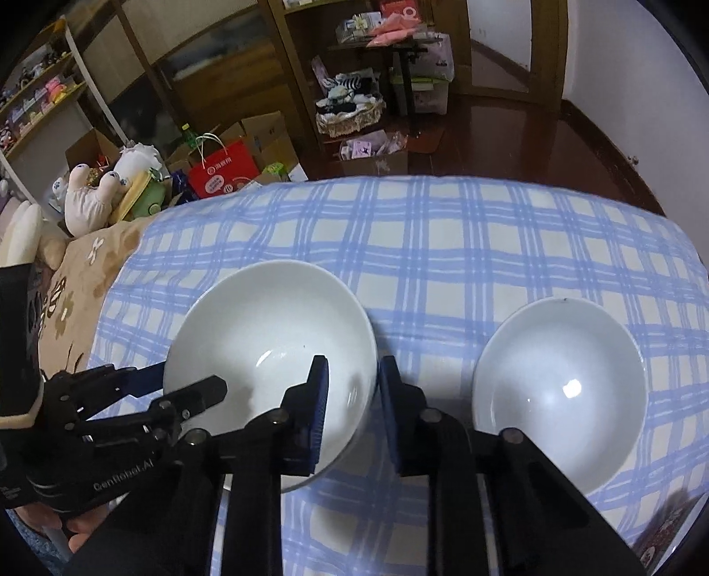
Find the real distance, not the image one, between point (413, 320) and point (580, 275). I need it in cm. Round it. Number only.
15
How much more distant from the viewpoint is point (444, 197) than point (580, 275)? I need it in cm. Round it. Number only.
7
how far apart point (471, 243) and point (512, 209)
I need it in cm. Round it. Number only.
6
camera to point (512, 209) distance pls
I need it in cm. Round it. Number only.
21
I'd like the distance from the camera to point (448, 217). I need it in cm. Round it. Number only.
22
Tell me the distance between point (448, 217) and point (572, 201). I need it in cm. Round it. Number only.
14
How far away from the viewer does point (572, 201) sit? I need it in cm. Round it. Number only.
20
